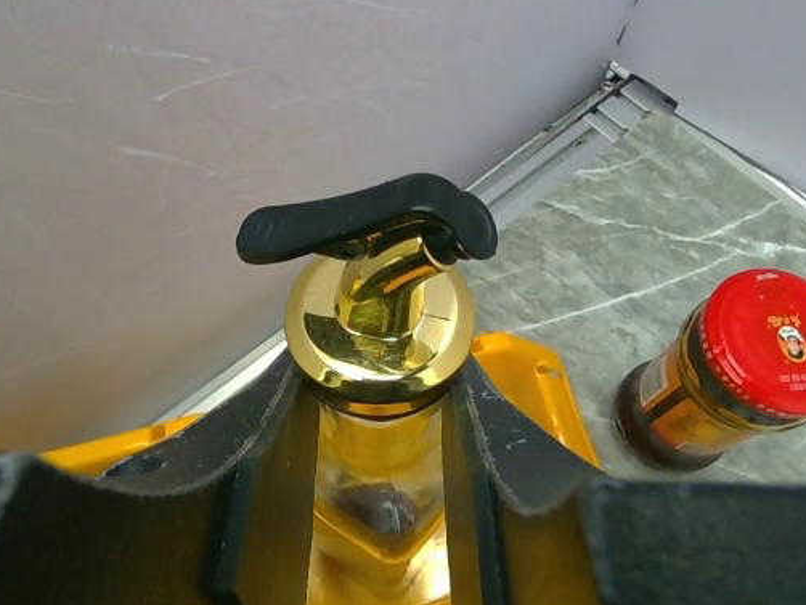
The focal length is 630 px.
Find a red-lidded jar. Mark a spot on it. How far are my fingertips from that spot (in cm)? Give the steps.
Where the fingertips would meet: pixel (388, 354), depth: about 14.9 cm
Red-lidded jar: pixel (763, 357), depth: about 25.6 cm
Forward = object depth - fingertip depth = 25.6 - 14.9 = 10.7 cm
Right of the fingertips: about 15.0 cm
Down from the fingertips: about 1.4 cm
Distance = sqrt(forward^2 + right^2 + down^2) = sqrt(10.7^2 + 15.0^2 + 1.4^2) = 18.5 cm
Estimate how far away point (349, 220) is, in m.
0.095
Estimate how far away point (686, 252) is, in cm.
43.8
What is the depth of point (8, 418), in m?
0.302
